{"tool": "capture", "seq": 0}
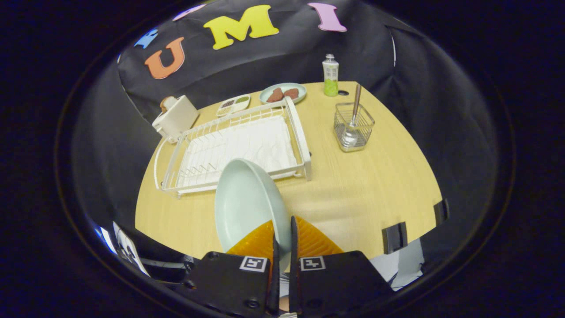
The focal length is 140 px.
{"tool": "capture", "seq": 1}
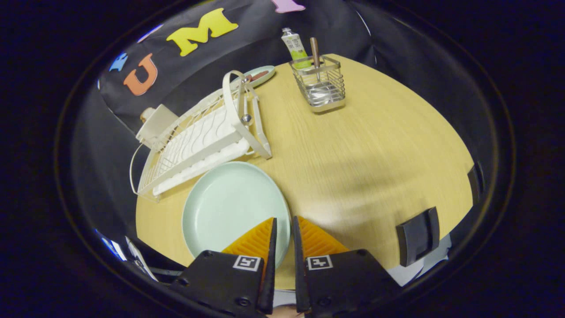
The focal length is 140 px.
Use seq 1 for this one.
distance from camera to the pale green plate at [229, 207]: 18.8 cm
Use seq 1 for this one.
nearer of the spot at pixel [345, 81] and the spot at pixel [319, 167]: The spot at pixel [319, 167]
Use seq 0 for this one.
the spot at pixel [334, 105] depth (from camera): 48.1 cm
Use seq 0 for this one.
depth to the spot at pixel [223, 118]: 41.1 cm
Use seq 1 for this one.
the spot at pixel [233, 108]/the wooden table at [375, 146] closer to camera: The spot at pixel [233, 108]
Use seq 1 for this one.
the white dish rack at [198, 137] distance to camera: 34.9 cm
